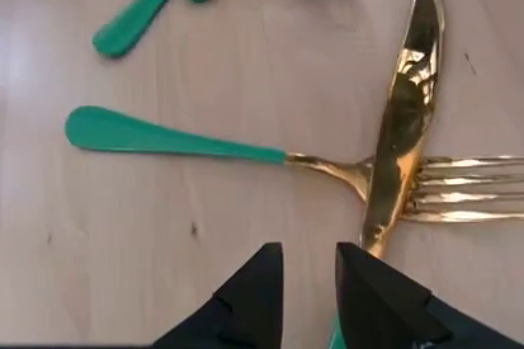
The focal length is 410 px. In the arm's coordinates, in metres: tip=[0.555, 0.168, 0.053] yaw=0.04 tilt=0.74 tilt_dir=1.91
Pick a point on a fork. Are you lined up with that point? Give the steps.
Fork: at (314, 168)
Where the gripper would land if lowered vertically: (338, 286)
Error right in the image: about -0.007 m
Error up in the image: about 0.047 m
Image right, in the arm's axes = (cos(yaw), sin(yaw)) = (cos(0.04), sin(0.04)) = (0.999, 0.040)
Image up, in the arm's axes = (-sin(yaw), cos(yaw)) = (-0.040, 0.999)
Move = error right * image right + error up * image up = -0.007 * (0.999, 0.040) + 0.047 * (-0.040, 0.999) = (-0.009, 0.047) m
New position = tip + move = (0.555, 0.168) + (-0.009, 0.047) = (0.546, 0.215) m
Length of the move = sqrt((-0.009)^2 + 0.047^2) = 0.048 m
Lined up (within 0.02 m)? 0.048 >= 0.02, so no
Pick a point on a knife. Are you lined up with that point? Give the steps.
Knife: at (405, 109)
Where the gripper would land if lowered vertically: (338, 286)
Error right in the image: about 0.032 m
Error up in the image: about 0.068 m
Image right, in the arm's axes = (cos(yaw), sin(yaw)) = (cos(0.04), sin(0.04)) = (0.999, 0.040)
Image up, in the arm's axes = (-sin(yaw), cos(yaw)) = (-0.040, 0.999)
Move = error right * image right + error up * image up = 0.032 * (0.999, 0.040) + 0.068 * (-0.040, 0.999) = (0.029, 0.069) m
New position = tip + move = (0.555, 0.168) + (0.029, 0.069) = (0.584, 0.237) m
Length of the move = sqrt(0.029^2 + 0.069^2) = 0.075 m
Lined up (within 0.02 m)? 0.075 >= 0.02, so no
